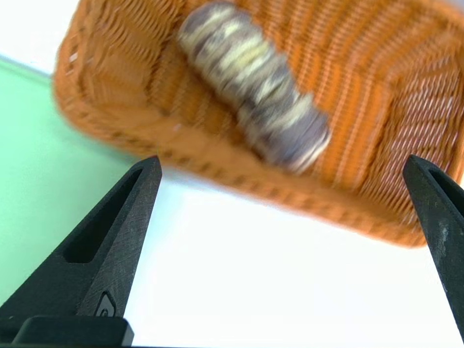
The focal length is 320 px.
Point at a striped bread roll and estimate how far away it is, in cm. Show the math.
Pixel: (239, 63)
Endpoints: (229, 104), (286, 63)
Apparent size = √((286 − 229)² + (104 − 63)²) = 70 px
Physical size ≈ 5.7 cm
Depth = focal length × physical size ÷ apparent size = 320 × 5.7 ÷ 70 = 26.1 cm
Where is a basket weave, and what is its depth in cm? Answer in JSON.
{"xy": [390, 57], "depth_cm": 30.0}
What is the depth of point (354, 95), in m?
0.32
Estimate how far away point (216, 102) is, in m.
0.29
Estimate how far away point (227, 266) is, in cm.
29.5
